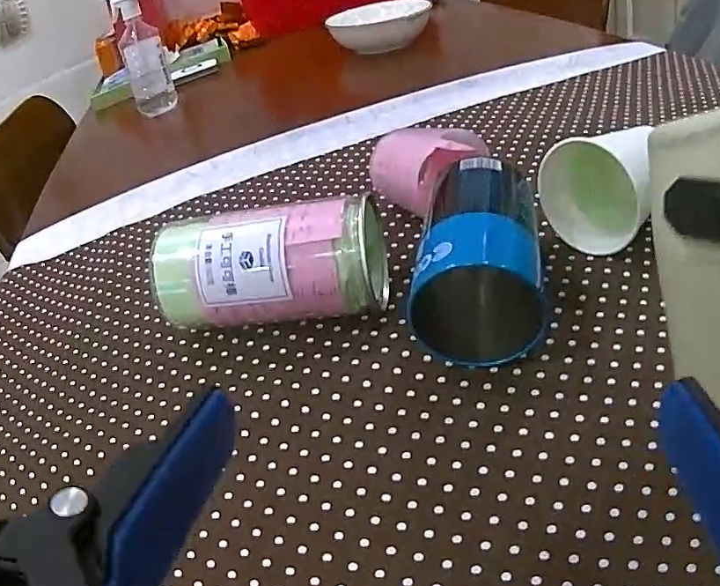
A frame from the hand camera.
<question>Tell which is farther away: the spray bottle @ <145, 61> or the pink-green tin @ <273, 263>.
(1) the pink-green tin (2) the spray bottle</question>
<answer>2</answer>
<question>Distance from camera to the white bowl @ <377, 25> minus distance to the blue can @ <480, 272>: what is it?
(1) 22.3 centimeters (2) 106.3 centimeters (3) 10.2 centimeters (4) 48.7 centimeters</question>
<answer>4</answer>
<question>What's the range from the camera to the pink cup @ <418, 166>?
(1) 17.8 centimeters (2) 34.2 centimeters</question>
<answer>2</answer>
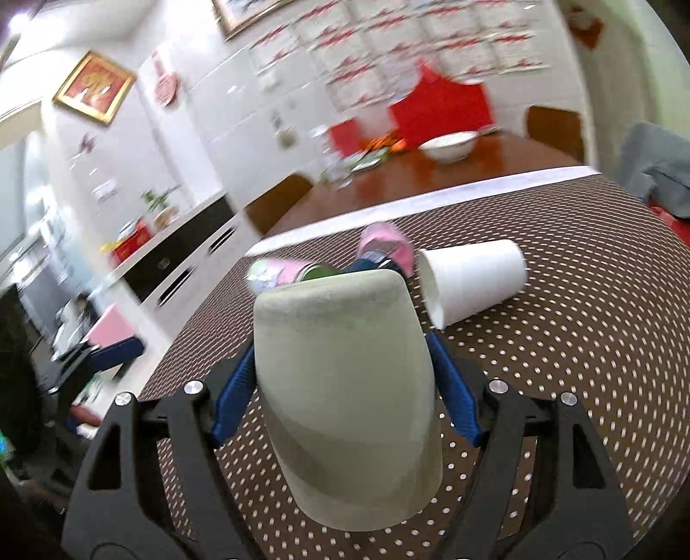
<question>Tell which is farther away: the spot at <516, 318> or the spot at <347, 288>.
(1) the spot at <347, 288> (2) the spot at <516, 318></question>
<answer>2</answer>
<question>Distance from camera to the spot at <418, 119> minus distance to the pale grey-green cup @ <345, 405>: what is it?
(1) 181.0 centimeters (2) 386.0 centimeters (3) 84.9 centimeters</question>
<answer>3</answer>
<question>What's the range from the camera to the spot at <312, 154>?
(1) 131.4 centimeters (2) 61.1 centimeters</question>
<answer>1</answer>
